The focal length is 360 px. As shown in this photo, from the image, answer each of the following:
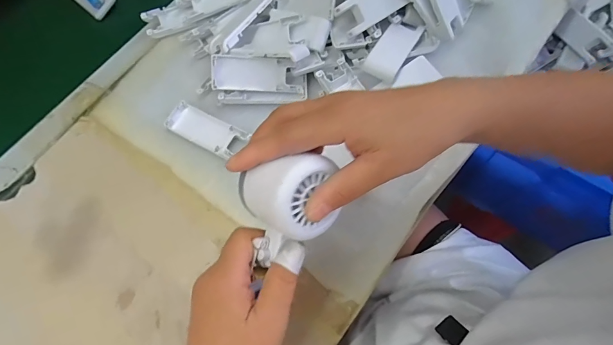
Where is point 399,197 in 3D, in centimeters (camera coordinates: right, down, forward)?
(10.1, 2.8, 39.0)

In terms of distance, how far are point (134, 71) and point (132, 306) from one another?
0.952 ft

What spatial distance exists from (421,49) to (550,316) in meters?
0.306

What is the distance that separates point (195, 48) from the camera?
1.541 feet

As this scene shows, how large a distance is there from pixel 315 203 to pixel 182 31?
0.368 metres

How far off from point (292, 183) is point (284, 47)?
270 millimetres

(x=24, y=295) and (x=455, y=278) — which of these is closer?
(x=24, y=295)

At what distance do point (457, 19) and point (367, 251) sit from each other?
308mm

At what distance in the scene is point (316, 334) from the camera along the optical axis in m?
0.348

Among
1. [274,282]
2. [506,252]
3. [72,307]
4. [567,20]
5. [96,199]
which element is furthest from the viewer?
[567,20]

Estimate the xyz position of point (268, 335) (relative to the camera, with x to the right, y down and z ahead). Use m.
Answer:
(-0.022, 0.097, 0.214)

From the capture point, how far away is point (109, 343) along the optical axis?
1.151 feet

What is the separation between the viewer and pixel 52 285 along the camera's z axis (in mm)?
373

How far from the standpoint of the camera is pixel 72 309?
1.188ft

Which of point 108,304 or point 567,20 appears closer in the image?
point 108,304

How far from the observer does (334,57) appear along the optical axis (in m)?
0.445

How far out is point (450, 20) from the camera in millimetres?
444

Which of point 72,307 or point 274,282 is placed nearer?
point 274,282

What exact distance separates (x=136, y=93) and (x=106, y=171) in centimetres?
10.7

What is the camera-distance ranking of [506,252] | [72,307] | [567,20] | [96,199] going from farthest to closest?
[567,20], [506,252], [96,199], [72,307]

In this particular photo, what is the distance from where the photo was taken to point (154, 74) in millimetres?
462

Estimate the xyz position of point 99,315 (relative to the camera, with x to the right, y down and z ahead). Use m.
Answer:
(-0.208, 0.143, 0.359)

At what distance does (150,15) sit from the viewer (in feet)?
1.586
